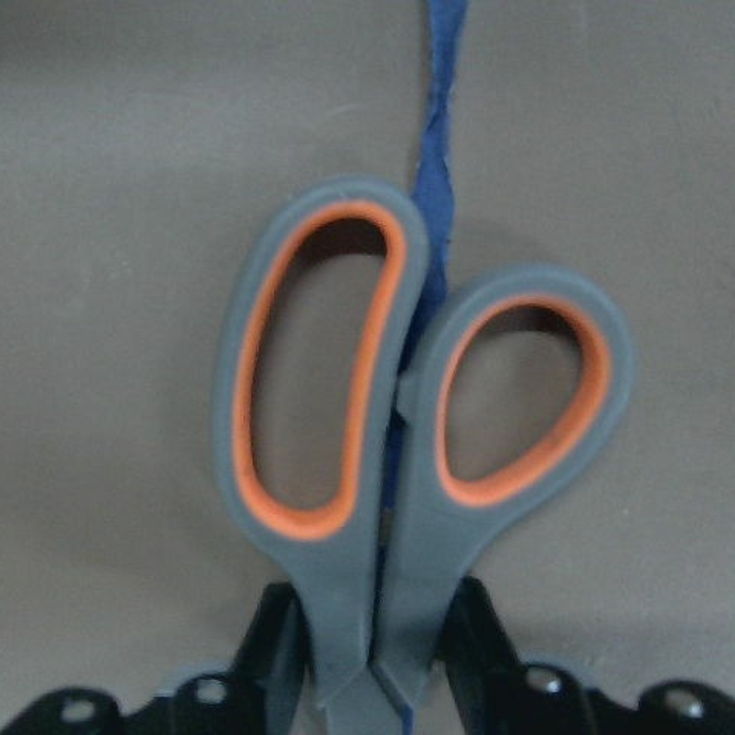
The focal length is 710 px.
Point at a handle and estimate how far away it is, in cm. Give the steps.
Location: (323, 544)
Edge pixels: (213, 420), (381, 445)
Span in the image = √((381 − 213)² + (445 − 420)²) = 170 px
Physical span ≈ 3.3 cm
Distance = focal length × physical span ÷ span in the image = 710 × 3.3 ÷ 170 = 13.8 cm
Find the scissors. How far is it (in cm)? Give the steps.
Location: (371, 631)
Edge pixels: (222, 339), (498, 533)
Span in the image = √((498 − 222)² + (533 − 339)²) = 337 px
Physical span ≈ 6.6 cm
Distance = focal length × physical span ÷ span in the image = 710 × 6.6 ÷ 337 = 13.9 cm
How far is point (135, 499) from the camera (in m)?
0.145
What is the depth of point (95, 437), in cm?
14.3
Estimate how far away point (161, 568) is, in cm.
14.8
